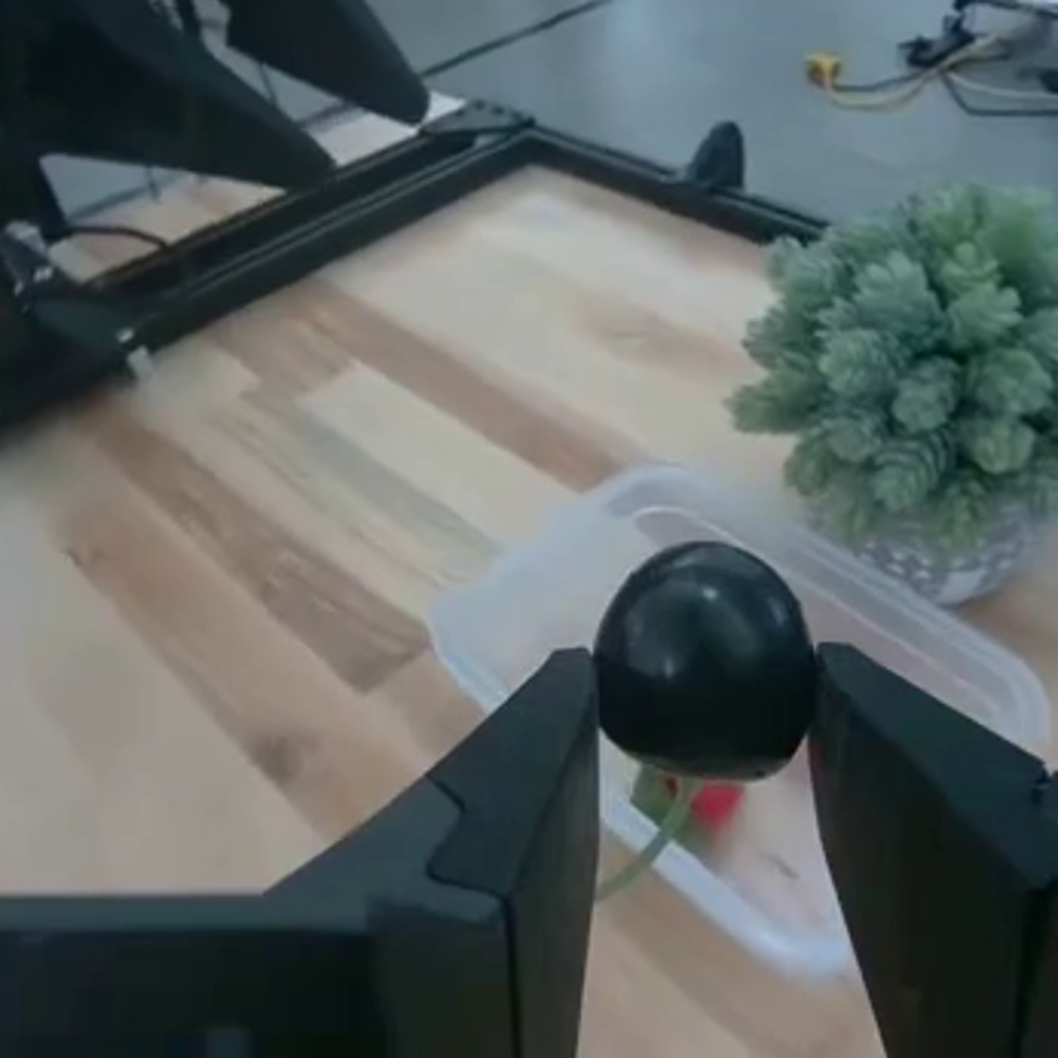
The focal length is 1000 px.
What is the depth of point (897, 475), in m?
0.306
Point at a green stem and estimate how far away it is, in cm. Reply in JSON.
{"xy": [655, 845], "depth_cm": 26.7}
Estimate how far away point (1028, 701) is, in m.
0.288
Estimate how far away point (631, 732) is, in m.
0.103
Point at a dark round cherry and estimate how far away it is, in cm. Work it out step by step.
Pixel: (704, 655)
Edges: (704, 542), (704, 778)
Apparent size = 778 − 542 = 236 px
True size ≈ 2.4 cm
Distance from the camera = focal length × true size ÷ apparent size = 1000 × 2.4 ÷ 236 = 10.2 cm
